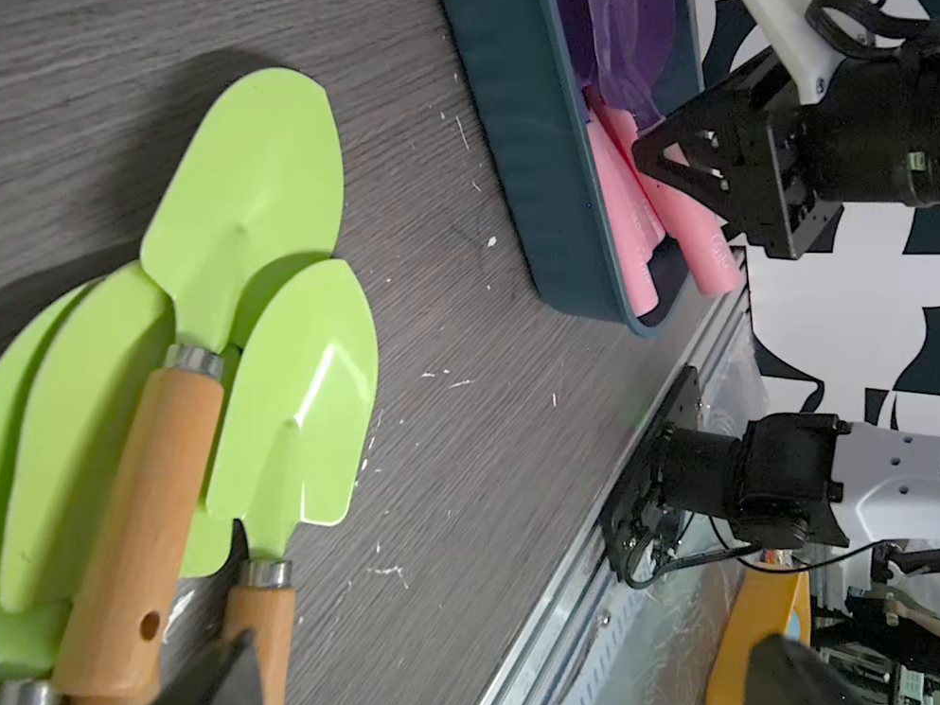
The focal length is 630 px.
Input: How far left/right must the TCP travel to sit in line with the glossy lime-green shovel at (301, 400)? Answer in metres.
Output: Left 0.071 m
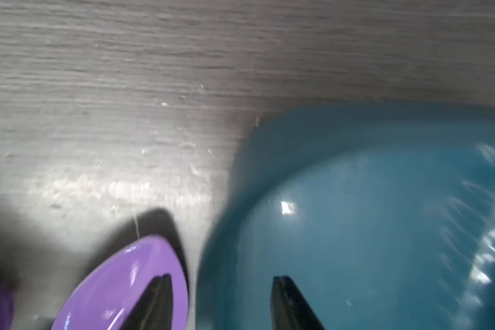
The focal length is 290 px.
Input: How far left/right must the TCP travel to sit in line with the purple-bladed toy shovel at (101, 303)? Answer in metres.
Output: Left 0.065 m
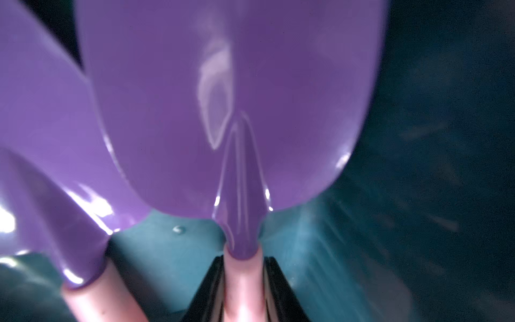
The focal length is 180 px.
Input: How far left/right must the TCP travel to sit in line with the purple blade at (68, 200)? Answer in metres.
Output: Left 0.067 m
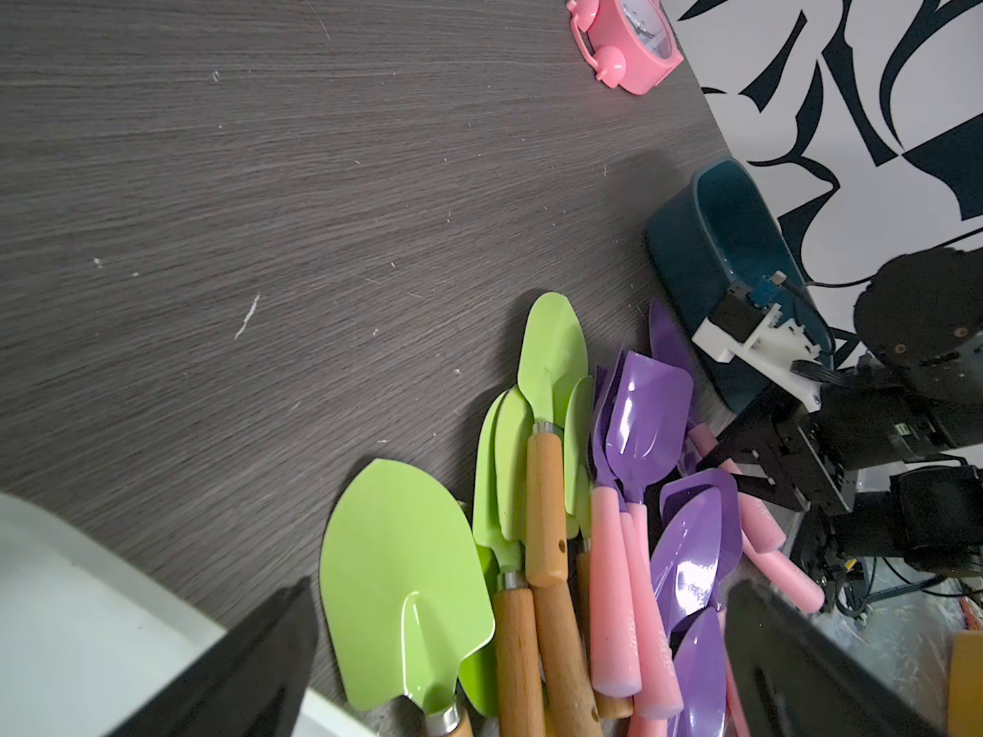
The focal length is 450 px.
Input: How far left/right must the TCP travel to sit in line with the dark teal storage box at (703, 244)? Answer in metres.
Output: Right 0.165 m
